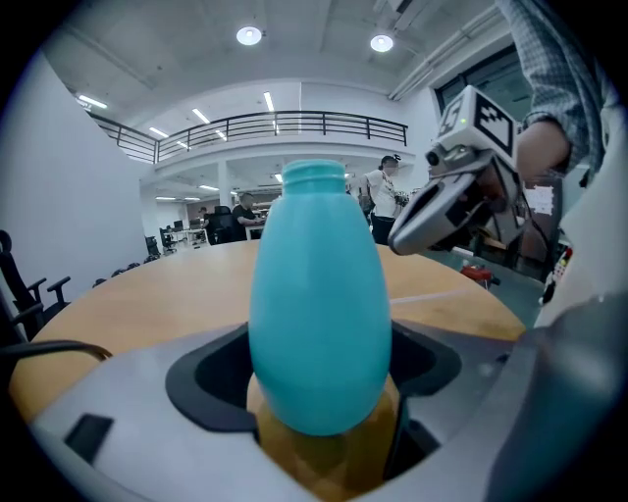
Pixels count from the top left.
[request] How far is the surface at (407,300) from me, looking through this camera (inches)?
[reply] 8.8
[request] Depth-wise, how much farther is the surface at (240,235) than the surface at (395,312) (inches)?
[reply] 75.7
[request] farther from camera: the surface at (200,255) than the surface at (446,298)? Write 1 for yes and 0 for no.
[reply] 1
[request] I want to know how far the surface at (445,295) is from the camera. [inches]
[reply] 8.5
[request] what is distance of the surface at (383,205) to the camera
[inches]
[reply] 62.6
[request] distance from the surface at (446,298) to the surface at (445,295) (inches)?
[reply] 0.4
